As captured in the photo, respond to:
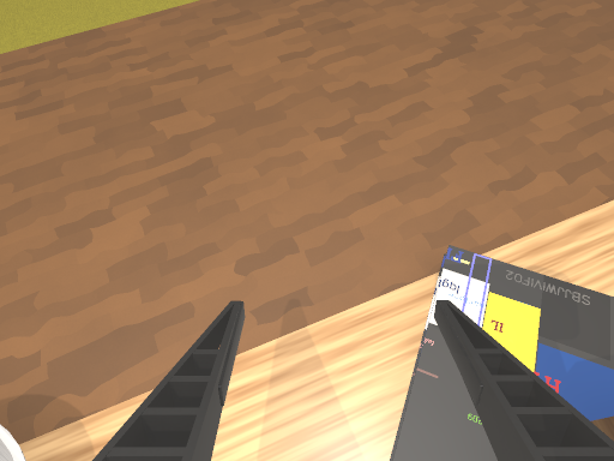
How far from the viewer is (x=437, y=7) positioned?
332 millimetres

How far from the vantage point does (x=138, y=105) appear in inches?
10.82

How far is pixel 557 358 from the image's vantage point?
0.158 metres

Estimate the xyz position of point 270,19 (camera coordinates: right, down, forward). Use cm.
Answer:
(-3.2, -18.2, 33.1)

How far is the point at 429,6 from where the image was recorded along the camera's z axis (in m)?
0.334

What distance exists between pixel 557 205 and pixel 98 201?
10.42 inches

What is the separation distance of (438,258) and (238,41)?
0.241 metres

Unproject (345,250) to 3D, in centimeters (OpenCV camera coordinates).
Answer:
(2.1, 1.1, 20.3)

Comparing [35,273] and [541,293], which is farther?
[35,273]

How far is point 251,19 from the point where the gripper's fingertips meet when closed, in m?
0.292

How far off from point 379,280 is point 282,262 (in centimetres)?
5.1

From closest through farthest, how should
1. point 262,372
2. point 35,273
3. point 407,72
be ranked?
point 262,372
point 35,273
point 407,72

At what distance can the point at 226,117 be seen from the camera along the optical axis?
0.265 metres

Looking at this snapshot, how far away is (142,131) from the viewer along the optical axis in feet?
0.852

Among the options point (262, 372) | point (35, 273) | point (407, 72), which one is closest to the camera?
point (262, 372)

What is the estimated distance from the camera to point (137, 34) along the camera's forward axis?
1.070ft

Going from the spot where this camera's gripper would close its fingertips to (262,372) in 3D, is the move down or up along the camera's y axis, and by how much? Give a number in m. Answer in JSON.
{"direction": "down", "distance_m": 0.034}

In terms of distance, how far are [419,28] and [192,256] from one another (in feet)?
0.861

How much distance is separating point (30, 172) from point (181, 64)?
0.134m

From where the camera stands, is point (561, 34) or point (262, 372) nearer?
point (262, 372)

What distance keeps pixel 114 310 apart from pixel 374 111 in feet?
0.658

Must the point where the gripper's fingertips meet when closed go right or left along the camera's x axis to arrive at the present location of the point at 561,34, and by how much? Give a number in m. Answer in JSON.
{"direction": "right", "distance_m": 0.191}

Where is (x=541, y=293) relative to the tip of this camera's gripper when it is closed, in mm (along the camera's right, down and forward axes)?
(94, 0, 32)

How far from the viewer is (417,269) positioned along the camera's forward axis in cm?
19.6

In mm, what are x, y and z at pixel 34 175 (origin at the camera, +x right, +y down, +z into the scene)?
(-172, -34, 241)

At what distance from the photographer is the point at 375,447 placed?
0.495 feet
